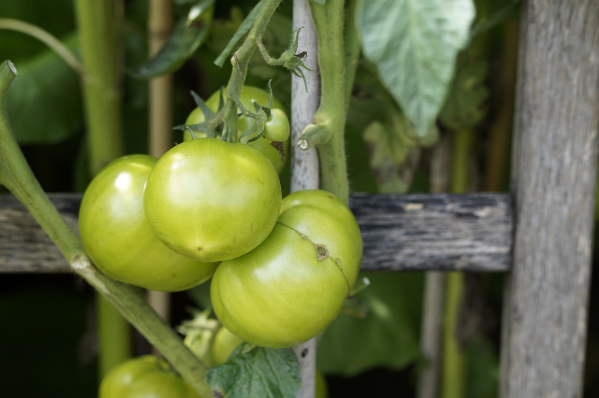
Q: The tomato cluster at (228,232): more than 7 inches from the lens or not?
A: Yes
Q: For this image, determine the depth of the green tomato at (292,273).
A: 13.6 inches
Q: Depth reading at the point at (328,267)?
A: 13.7 inches
Q: If I drew a straight line from the green tomato at (292,273) to the point at (328,267), how long would it be?
A: 0.6 inches
Q: Depth estimate for the point at (576,145), please.
A: 17.7 inches
Q: I'd like the distance from the camera to the point at (462,202).
A: 18.0 inches
